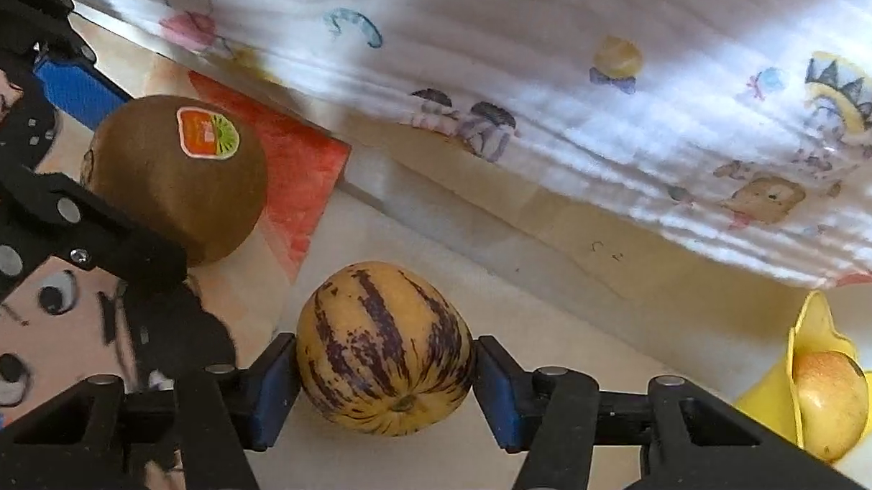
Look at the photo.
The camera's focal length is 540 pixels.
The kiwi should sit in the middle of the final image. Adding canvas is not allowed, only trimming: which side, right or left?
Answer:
Right
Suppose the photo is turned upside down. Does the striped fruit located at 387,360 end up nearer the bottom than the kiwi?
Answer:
No
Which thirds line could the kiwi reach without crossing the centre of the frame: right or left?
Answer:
Left
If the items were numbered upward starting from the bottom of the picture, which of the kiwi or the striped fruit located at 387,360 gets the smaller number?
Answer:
The striped fruit
